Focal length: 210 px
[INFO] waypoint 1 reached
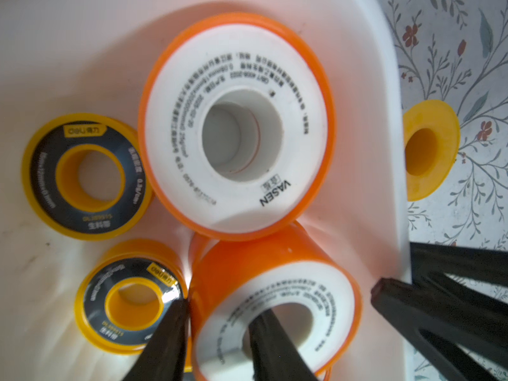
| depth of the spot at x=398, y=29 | 15 cm |
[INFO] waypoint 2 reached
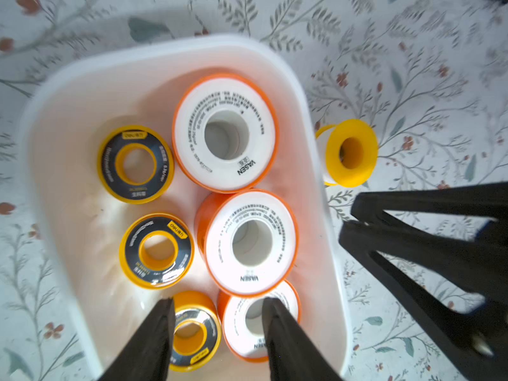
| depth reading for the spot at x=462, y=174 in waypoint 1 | 19 cm |
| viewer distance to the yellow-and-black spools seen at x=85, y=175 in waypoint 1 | 9 cm |
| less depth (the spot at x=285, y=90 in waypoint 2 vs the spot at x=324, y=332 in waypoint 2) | the spot at x=285, y=90 in waypoint 2 |
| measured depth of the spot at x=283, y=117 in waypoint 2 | 14 cm |
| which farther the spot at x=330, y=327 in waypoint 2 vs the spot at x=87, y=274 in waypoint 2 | the spot at x=330, y=327 in waypoint 2 |
